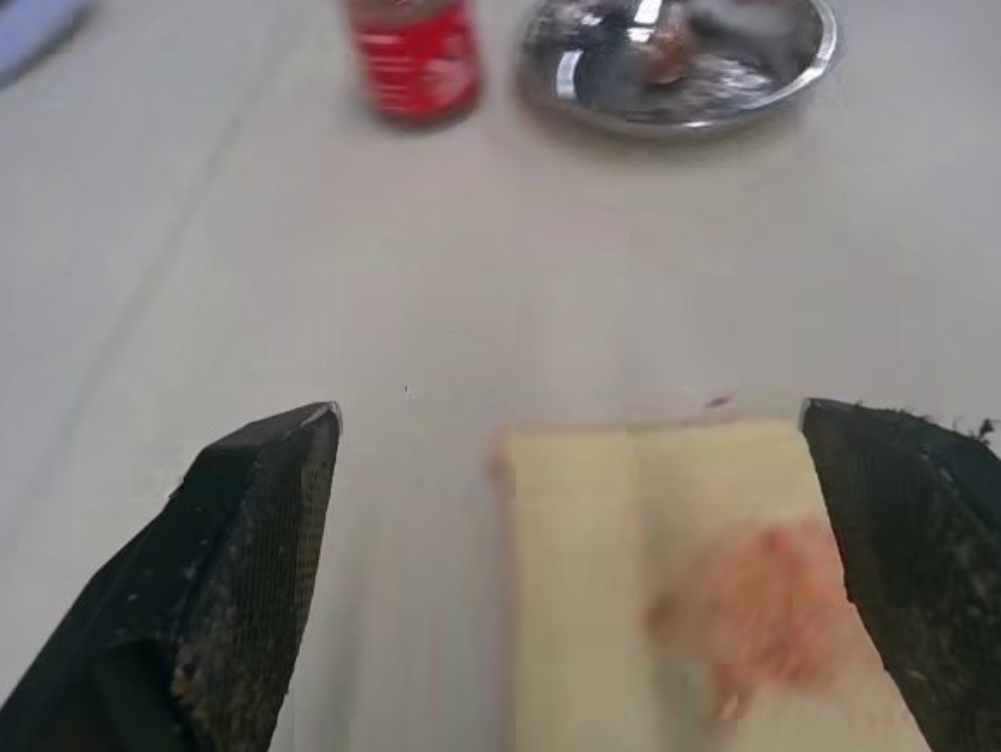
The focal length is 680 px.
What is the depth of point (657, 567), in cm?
18.1
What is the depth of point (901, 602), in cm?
7.6
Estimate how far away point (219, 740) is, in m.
0.062
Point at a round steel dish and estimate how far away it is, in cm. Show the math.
Position in the image: (764, 33)
Opposite edges: (519, 55), (835, 42)
Size in pixels = √((835 - 519)² + (55 - 42)²) = 316 px
Real size ≈ 14.1 cm
Depth = focal length · real size / size in pixels = 680 · 14.1 / 316 = 30.3 cm
